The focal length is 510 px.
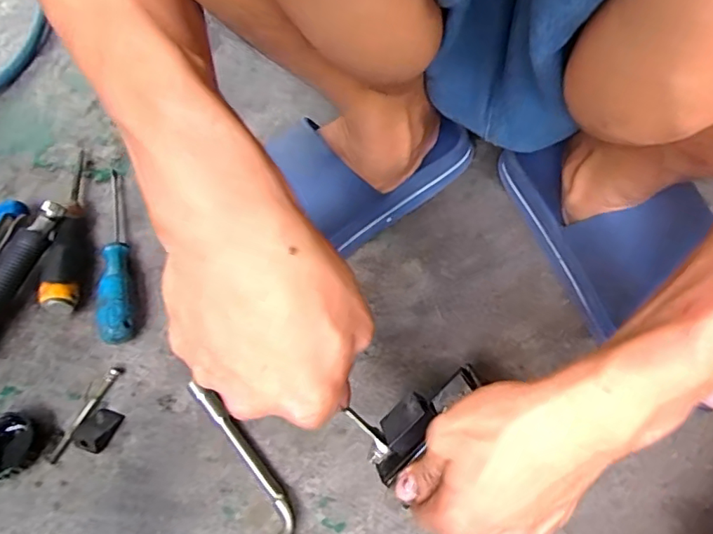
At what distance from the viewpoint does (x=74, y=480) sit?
386 millimetres

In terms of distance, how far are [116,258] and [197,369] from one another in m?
0.266

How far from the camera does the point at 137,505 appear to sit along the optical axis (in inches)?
14.63

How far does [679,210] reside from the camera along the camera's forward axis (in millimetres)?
342

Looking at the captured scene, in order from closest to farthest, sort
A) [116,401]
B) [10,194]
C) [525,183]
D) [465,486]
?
1. [465,486]
2. [116,401]
3. [525,183]
4. [10,194]

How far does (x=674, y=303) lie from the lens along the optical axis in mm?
225

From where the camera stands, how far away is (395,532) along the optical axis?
33.8 cm

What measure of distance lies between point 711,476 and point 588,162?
22.7 centimetres

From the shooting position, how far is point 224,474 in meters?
0.376

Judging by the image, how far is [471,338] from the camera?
1.329 feet

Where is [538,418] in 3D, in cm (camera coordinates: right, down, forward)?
(8.8, 7.3, 24.0)

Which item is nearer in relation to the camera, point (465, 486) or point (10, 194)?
point (465, 486)

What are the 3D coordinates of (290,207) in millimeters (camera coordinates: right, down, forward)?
(-27, -24, 215)

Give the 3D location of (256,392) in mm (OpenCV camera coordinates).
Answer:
(-43, 55, 228)

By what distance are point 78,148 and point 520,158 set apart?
0.460 m

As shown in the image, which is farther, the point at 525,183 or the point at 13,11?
the point at 13,11

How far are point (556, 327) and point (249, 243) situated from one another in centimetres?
28.6

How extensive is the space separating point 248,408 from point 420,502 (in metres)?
0.128

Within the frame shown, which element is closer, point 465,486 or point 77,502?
point 465,486

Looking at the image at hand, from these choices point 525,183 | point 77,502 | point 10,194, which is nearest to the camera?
point 77,502

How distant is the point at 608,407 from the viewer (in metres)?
0.227

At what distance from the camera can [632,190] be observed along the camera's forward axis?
31.3cm

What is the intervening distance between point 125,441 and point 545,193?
15.36 inches
